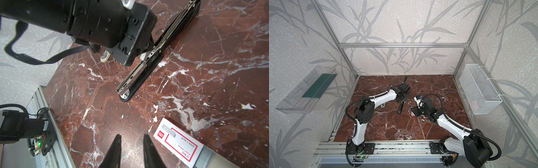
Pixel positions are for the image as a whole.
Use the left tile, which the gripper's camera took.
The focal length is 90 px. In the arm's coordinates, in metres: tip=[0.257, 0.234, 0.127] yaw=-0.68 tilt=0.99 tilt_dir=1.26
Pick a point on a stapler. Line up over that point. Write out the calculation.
Stapler: at (145, 74)
Going straight down, the gripper lands at: (157, 135)
Offset right in the picture ~ -0.015 m
Offset up in the picture ~ 0.128 m
Picture right, in the arm's axes = (cos(yaw), sin(yaw)) = (cos(-0.68), sin(-0.68)) = (0.778, -0.629)
Picture up, in the arm's axes = (-sin(yaw), cos(yaw)) = (0.629, 0.778)
Move = offset right * picture right + offset up * picture up = -0.015 * (0.778, -0.629) + 0.128 * (0.629, 0.778) = (0.069, 0.109) m
New position = tip + move = (0.257, 0.234) + (0.069, 0.109) = (0.326, 0.343) m
Length of the move = sqrt(0.069**2 + 0.109**2) = 0.129 m
Lined up already (within 0.02 m)? 0.129 >= 0.02, so no
